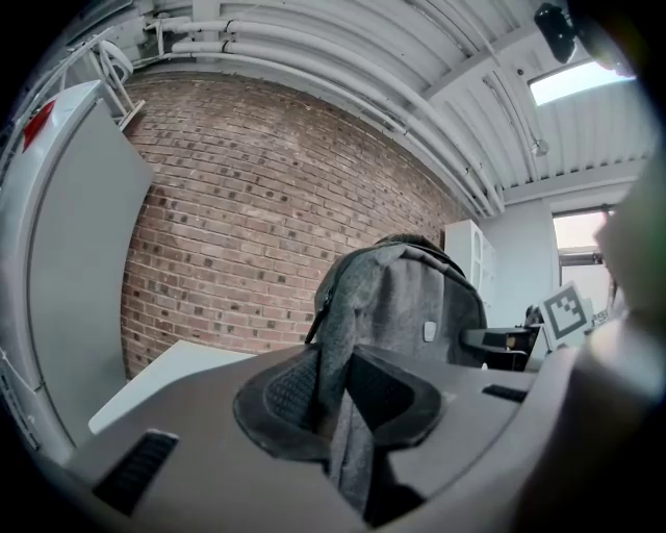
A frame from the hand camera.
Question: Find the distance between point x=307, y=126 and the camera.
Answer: 85.3 centimeters.

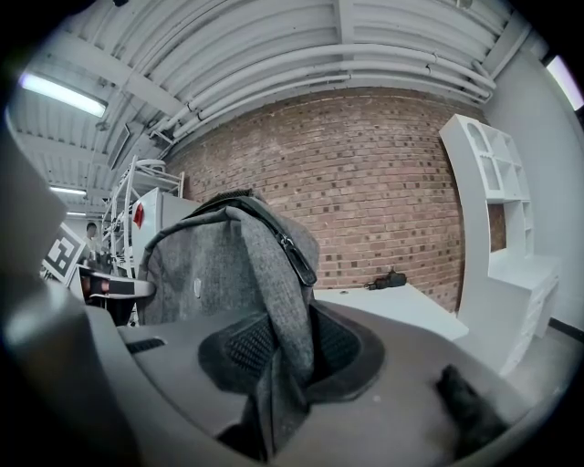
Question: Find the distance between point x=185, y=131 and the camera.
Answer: 117.7 centimeters.

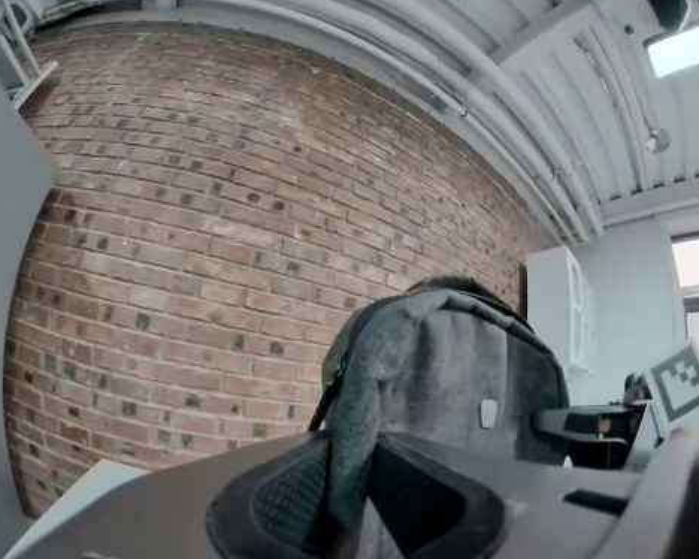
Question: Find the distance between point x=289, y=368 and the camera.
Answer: 58.7 centimeters.

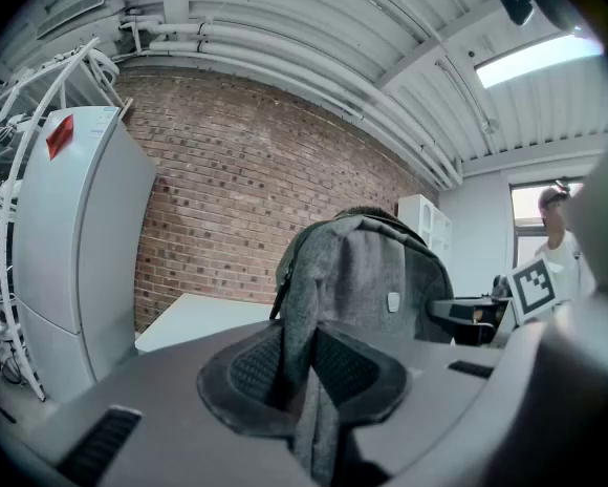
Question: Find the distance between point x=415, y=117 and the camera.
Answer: 119.1 centimeters.

